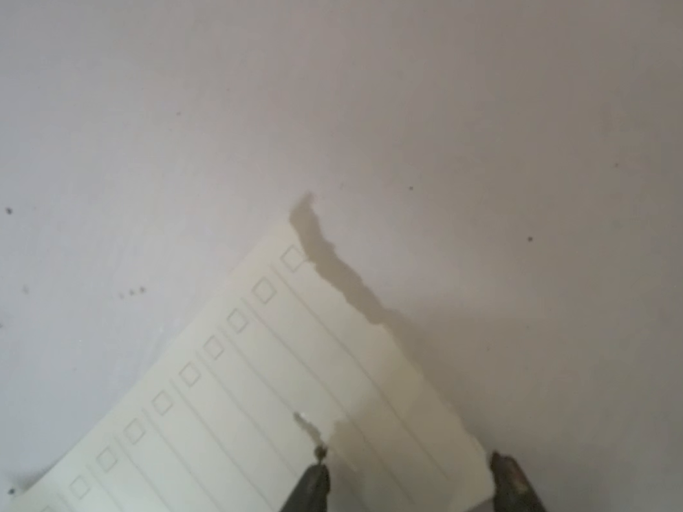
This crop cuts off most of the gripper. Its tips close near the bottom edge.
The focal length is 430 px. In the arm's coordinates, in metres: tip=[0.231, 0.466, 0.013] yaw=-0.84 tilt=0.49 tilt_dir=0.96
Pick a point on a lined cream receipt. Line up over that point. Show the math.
Lined cream receipt: at (241, 441)
Going straight down, the gripper lands at: (406, 481)
Gap right in the image: about -0.039 m
Gap up in the image: about 0.007 m
Image right, in the arm's axes = (cos(yaw), sin(yaw)) = (cos(-0.84), sin(-0.84)) = (0.667, -0.745)
Image up, in the arm's axes = (-sin(yaw), cos(yaw)) = (0.745, 0.667)
Move = gap right * image right + gap up * image up = -0.039 * (0.667, -0.745) + 0.007 * (0.745, 0.667) = (-0.021, 0.034) m
Target = tip + move = (0.231, 0.466) + (-0.021, 0.034) = (0.210, 0.500) m
Distance to move = sqrt((-0.021)^2 + 0.034^2) = 0.040 m
Lined up before the move (within 0.02 m)? 0.040 >= 0.02, so no
